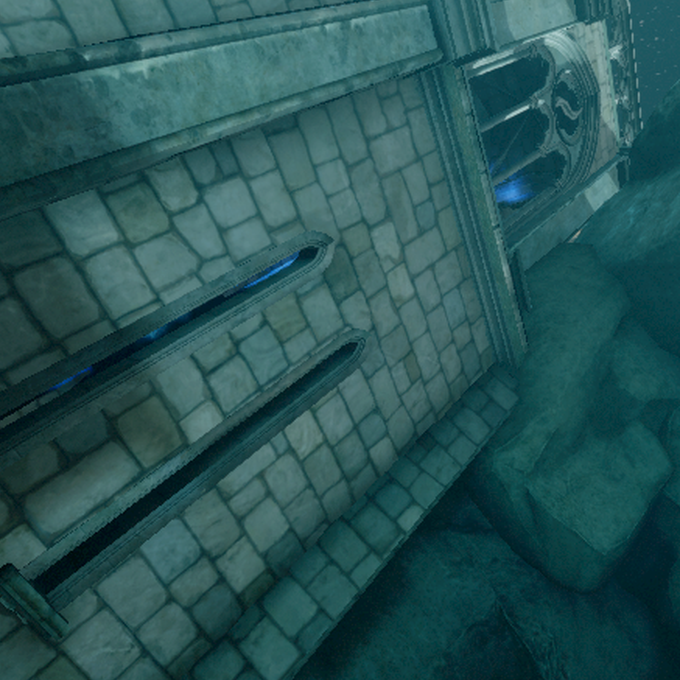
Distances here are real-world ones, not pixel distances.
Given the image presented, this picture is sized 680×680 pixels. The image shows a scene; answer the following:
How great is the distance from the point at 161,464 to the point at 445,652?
3.76m

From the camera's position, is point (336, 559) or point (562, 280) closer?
point (336, 559)

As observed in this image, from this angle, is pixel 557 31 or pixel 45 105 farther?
pixel 557 31

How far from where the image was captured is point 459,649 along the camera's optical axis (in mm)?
5295

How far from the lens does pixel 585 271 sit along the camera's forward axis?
725 cm

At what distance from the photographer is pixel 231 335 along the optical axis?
3.91 metres

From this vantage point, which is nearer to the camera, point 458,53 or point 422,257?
point 458,53

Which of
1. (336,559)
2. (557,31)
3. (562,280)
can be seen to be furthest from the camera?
(557,31)

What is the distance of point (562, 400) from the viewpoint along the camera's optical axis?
5633 mm

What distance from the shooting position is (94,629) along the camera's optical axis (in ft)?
11.3

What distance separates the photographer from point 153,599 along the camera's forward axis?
3679mm

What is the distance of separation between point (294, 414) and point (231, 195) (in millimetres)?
1826

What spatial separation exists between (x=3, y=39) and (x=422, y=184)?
3.43 m

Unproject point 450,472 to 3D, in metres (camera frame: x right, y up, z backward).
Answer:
(1.20, -1.41, -5.20)

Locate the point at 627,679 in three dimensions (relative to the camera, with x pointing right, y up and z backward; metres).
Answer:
(3.44, -4.05, -5.52)

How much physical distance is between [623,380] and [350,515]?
3.71 metres

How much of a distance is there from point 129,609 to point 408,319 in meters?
3.35

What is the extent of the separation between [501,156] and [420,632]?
996 cm

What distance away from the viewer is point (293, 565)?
4.42 metres

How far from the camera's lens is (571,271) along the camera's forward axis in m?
7.33

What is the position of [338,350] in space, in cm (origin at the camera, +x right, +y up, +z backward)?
(1, -11, -491)

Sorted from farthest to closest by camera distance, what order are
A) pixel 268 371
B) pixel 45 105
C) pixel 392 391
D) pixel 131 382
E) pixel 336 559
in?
pixel 392 391 → pixel 336 559 → pixel 268 371 → pixel 131 382 → pixel 45 105

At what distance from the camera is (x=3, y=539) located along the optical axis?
3.11 meters
